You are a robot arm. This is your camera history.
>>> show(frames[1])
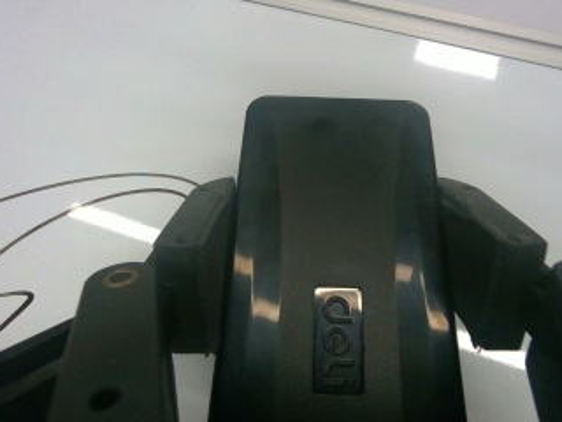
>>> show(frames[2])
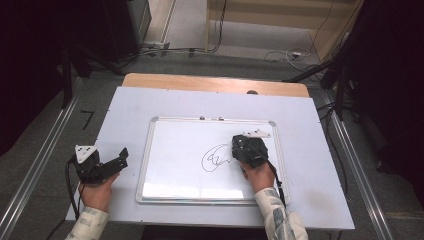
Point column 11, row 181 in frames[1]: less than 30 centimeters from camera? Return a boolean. True
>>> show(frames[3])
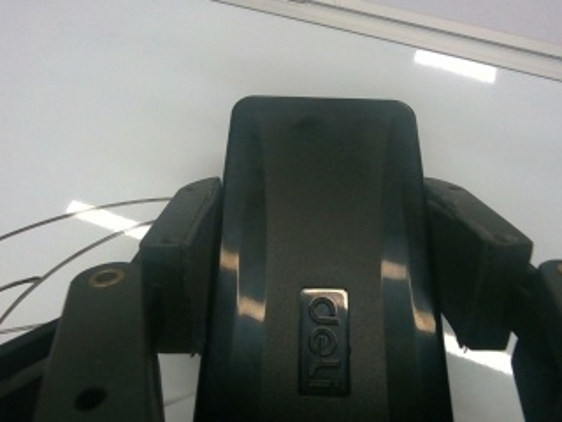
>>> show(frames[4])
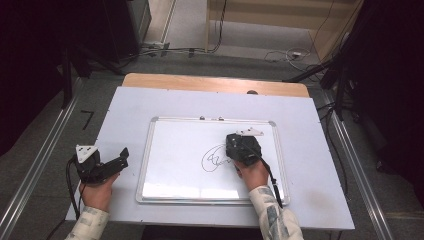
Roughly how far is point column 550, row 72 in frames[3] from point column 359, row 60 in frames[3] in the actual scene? 7.6 centimeters.
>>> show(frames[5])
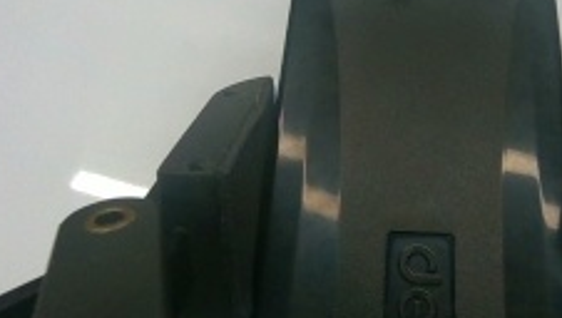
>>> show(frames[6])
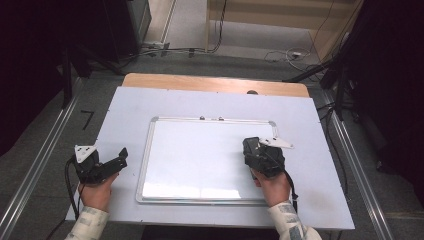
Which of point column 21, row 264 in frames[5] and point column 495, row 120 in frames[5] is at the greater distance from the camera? Point column 21, row 264 in frames[5].
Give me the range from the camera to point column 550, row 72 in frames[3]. 14.7 centimeters.
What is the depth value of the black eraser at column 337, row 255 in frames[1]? 8.2 centimeters.
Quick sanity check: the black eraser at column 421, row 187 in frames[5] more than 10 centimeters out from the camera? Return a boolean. False
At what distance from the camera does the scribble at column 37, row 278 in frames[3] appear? 11.4 centimeters.
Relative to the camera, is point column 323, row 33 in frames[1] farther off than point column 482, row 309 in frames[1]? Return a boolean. True
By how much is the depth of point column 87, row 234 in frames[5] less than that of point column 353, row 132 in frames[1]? 2.7 centimeters.
